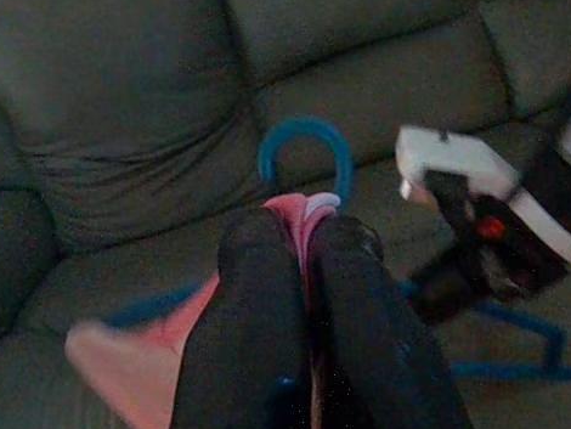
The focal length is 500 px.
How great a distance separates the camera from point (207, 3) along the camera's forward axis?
0.978m

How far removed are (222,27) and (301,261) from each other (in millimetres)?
1024

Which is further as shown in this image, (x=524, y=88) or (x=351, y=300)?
(x=524, y=88)

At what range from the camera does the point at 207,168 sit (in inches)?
39.71

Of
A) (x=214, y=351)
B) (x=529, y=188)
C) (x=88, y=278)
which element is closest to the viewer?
(x=214, y=351)

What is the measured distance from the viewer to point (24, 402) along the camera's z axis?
66.5 cm

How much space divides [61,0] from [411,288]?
0.913 metres

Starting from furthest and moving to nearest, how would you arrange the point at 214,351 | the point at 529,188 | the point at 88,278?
1. the point at 88,278
2. the point at 529,188
3. the point at 214,351

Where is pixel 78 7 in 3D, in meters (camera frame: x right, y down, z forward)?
(-0.406, -0.405, 0.920)

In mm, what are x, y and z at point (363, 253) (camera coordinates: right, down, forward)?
(12, 6, 78)

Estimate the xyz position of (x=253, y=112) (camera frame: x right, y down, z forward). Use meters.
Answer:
(-0.074, -0.227, 1.077)

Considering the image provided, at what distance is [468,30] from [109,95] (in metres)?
0.748

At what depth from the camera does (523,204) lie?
0.899 ft

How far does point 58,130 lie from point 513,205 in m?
0.914

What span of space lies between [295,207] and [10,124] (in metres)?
1.094

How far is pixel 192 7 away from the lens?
964mm

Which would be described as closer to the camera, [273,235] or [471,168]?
[273,235]

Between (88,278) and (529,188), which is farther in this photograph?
(88,278)

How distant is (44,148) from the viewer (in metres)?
0.972

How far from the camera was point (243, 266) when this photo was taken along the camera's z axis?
73 millimetres

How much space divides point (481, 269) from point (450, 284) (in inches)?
1.01

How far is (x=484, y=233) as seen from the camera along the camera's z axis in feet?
0.933

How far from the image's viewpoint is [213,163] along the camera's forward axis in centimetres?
101.3
